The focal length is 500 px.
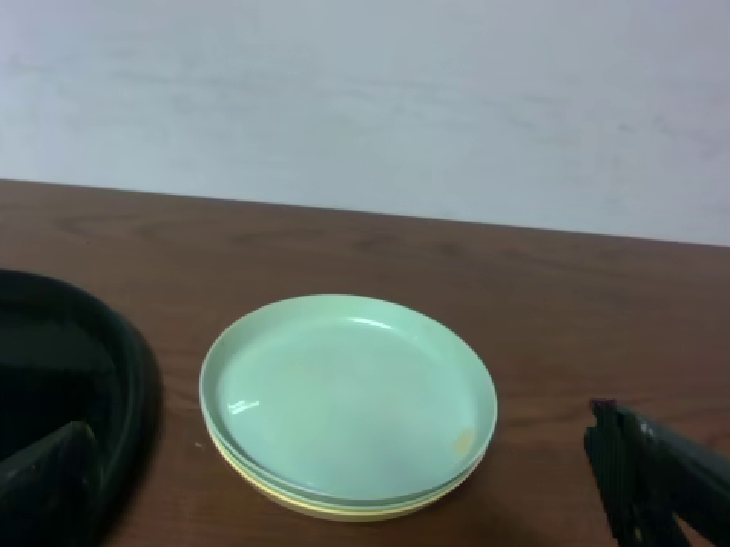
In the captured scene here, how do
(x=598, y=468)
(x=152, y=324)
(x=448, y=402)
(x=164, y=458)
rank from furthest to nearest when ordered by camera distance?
(x=152, y=324) → (x=448, y=402) → (x=164, y=458) → (x=598, y=468)

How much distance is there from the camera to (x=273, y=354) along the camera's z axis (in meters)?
0.361

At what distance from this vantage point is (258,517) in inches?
10.26

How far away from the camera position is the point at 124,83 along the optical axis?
0.544 metres

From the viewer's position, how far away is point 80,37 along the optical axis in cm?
52.0

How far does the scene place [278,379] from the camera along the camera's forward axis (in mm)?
343

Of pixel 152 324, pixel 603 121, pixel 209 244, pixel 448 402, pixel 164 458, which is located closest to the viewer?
pixel 164 458

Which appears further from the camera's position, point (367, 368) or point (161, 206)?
point (161, 206)

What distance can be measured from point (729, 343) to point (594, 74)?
0.984 feet

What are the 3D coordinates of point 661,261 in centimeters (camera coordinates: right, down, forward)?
(34.0, -1.4, 59.4)

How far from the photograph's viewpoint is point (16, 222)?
1.669 ft

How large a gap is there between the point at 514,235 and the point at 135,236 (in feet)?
1.425

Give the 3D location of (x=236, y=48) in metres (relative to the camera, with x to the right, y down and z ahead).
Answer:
(-0.139, -0.243, 0.526)

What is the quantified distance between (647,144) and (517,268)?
0.718ft

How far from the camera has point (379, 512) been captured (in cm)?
25.0

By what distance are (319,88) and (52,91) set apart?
31.2 centimetres

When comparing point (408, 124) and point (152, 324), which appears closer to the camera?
point (152, 324)

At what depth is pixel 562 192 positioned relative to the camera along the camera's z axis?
2.019ft

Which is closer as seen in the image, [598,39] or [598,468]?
[598,468]

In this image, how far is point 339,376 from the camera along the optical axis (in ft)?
1.158

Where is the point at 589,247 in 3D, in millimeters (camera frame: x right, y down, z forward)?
(263, -31, 604)

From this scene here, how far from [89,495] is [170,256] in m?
0.422
